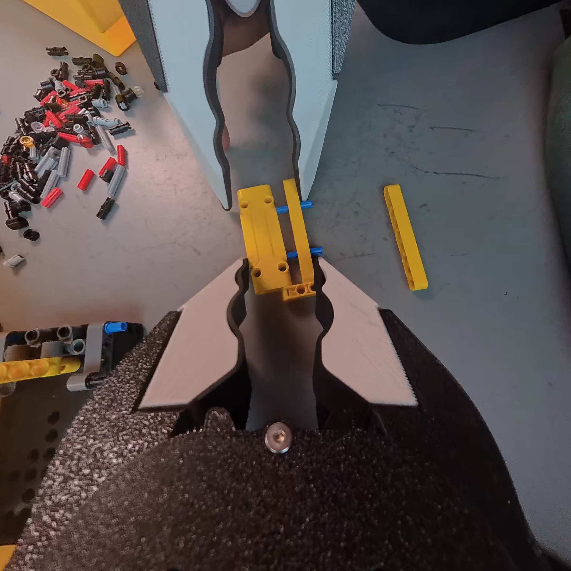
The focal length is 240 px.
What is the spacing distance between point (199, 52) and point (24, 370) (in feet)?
0.51

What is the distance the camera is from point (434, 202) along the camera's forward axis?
0.16m

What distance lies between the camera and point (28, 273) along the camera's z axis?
0.16 m

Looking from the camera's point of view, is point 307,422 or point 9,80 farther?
point 9,80

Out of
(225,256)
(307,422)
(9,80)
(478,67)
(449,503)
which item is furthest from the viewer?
(9,80)

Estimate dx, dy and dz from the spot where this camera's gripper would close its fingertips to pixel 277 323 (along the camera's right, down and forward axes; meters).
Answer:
(-0.005, 0.038, -0.005)

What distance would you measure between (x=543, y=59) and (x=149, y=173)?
12.13 inches

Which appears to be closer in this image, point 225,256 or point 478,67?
point 225,256

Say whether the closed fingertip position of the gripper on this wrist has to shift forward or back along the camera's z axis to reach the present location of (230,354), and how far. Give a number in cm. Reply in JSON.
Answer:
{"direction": "back", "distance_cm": 7.7}

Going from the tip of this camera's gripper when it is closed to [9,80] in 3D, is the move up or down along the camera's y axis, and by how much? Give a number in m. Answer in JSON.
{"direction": "up", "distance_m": 0.160}

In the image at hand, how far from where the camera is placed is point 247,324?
149 mm

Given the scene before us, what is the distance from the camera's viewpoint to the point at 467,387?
0.441ft

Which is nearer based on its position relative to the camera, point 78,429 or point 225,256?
point 78,429

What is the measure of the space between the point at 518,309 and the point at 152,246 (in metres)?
0.23

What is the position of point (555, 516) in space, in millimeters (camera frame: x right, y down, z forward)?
(134, 115, 119)

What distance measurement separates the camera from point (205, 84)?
0.12m

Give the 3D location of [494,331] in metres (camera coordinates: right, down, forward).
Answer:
(0.123, 0.027, 0.140)

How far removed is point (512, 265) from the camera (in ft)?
0.49

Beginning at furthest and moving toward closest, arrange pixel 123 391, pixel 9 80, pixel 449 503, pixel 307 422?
pixel 9 80, pixel 307 422, pixel 123 391, pixel 449 503

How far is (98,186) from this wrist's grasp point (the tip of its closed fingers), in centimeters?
15.1

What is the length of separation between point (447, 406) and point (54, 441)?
0.552ft

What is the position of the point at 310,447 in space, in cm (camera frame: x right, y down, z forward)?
(0.5, 3.4, 5.1)

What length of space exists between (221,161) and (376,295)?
12.1 cm

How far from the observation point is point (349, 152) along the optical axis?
172 mm

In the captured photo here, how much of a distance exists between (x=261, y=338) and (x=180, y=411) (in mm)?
86

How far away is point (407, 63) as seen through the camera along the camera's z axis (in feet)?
0.61

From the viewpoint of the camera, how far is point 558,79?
172 mm
